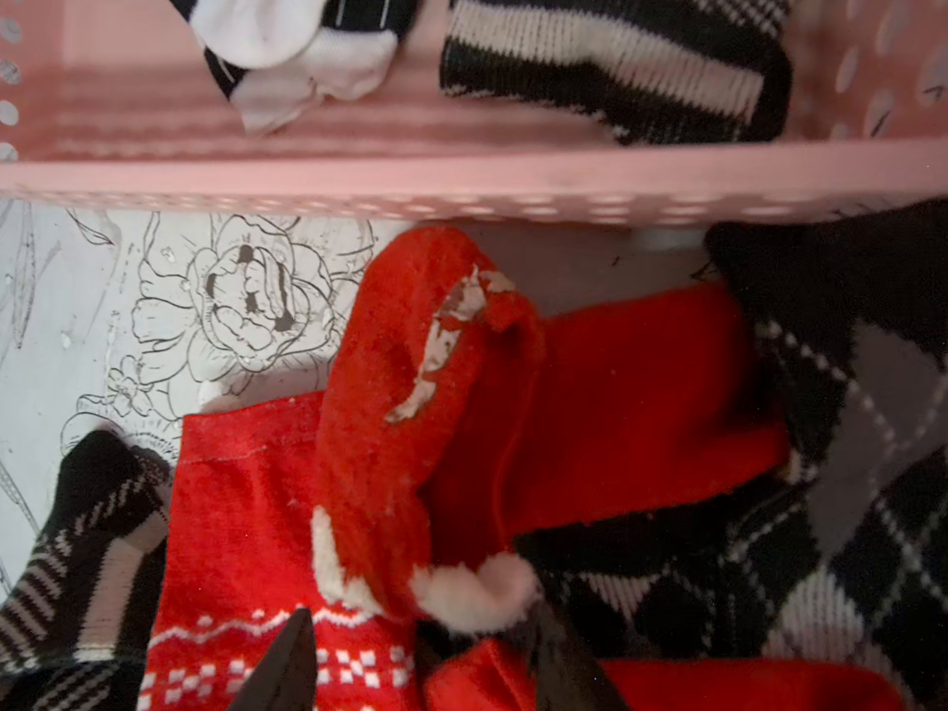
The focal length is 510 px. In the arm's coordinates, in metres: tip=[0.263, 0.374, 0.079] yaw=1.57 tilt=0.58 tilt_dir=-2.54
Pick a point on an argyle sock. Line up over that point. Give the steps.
Argyle sock: at (934, 408)
Spot straight below the gripper: (502, 523)
Error right in the image ≈ 0.088 m
Error up in the image ≈ 0.041 m
Image right, in the arm's axes = (cos(yaw), sin(yaw)) = (cos(1.57), sin(1.57)) = (0.001, 1.000)
Image up, in the arm's axes = (-sin(yaw), cos(yaw)) = (-1.000, 0.001)
Move = error right × image right + error up × image up = 0.088 × (0.001, 1.000) + 0.041 × (-1.000, 0.001) = (-0.041, 0.088) m
Goal = tip + move = (0.263, 0.374) + (-0.041, 0.088) = (0.222, 0.462) m
Distance to move = √((-0.041)² + 0.088²) = 0.097 m
Lined up before the move (within 0.02 m)? 0.097 ≥ 0.02, so no
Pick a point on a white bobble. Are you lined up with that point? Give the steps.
White bobble: at (475, 594)
Spot straight below the gripper: (502, 523)
Error right in the image ≈ 0.010 m (measured in the arm's xy plane; from this camera angle, the point appears left of the landing spot)
Error up in the image ≈ 0.011 m (measured in the arm's xy plane; from this camera angle, the point appears below the landing spot)
Image right, in the arm's axes = (cos(yaw), sin(yaw)) = (cos(1.57), sin(1.57)) = (0.001, 1.000)
Image up, in the arm's axes = (-sin(yaw), cos(yaw)) = (-1.000, 0.001)
Move = error right × image right + error up × image up = 0.010 × (0.001, 1.000) + 0.011 × (-1.000, 0.001) = (-0.011, 0.010) m
Goal = tip + move = (0.263, 0.374) + (-0.011, 0.010) = (0.252, 0.384) m
Distance to move = √((-0.011)² + 0.010²) = 0.015 m
Lined up (within 0.02 m)? 0.015 < 0.02, so yes
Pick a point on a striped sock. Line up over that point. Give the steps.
Striped sock: at (66, 595)
Spot straight below the gripper: (502, 523)
Error right in the image ≈ -0.129 m
Error up in the image ≈ -0.023 m
Image right, in the arm's axes = (cos(yaw), sin(yaw)) = (cos(1.57), sin(1.57)) = (0.001, 1.000)
Image up, in the arm's axes = (-sin(yaw), cos(yaw)) = (-1.000, 0.001)
Move = error right × image right + error up × image up = -0.129 × (0.001, 1.000) + (-0.023) × (-1.000, 0.001) = (0.023, -0.129) m
Goal = tip + move = (0.263, 0.374) + (0.023, -0.129) = (0.286, 0.245) m
Distance to move = √(0.023² + (-0.129)²) = 0.131 m
Lined up before the move (within 0.02 m)? 0.131 ≥ 0.02, so no
